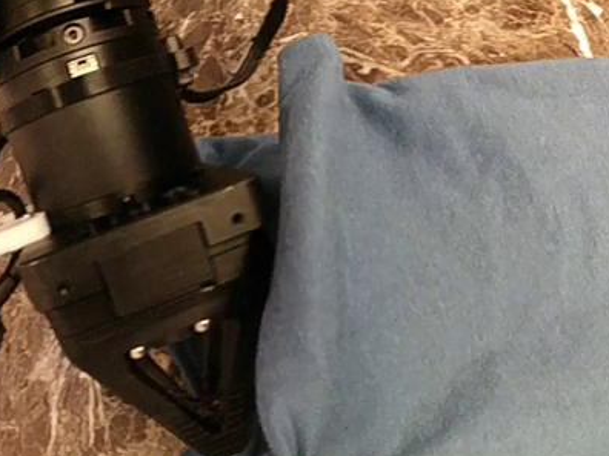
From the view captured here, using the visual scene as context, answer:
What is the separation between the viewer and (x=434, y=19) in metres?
0.233

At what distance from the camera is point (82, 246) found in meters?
0.117

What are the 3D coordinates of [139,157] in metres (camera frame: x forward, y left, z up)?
(0.138, 0.045, 0.019)

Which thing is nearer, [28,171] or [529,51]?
[28,171]

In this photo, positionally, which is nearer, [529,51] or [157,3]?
[529,51]

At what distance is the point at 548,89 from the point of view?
182mm

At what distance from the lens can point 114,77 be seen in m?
0.133

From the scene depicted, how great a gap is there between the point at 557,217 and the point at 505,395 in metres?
0.063

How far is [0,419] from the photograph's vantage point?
22.0 cm

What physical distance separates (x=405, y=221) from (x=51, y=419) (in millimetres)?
182

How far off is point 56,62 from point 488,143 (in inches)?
5.57

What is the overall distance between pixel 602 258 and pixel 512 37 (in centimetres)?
11.6

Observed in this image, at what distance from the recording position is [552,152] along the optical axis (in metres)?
0.174

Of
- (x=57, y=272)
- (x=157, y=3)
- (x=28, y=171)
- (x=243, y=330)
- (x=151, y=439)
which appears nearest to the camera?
(x=57, y=272)

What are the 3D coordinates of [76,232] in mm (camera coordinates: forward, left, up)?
(132, 61, -2)

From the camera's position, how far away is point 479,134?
17.8cm

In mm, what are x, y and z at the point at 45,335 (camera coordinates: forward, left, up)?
(227, 123, -52)

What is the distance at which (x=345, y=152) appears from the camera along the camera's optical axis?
0.570ft

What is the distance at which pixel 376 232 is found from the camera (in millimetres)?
169

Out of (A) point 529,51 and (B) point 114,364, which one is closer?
(B) point 114,364

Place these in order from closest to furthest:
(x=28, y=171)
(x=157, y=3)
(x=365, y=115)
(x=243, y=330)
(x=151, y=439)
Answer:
1. (x=28, y=171)
2. (x=243, y=330)
3. (x=365, y=115)
4. (x=151, y=439)
5. (x=157, y=3)

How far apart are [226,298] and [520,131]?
0.117 metres

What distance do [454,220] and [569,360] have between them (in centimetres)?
6.3
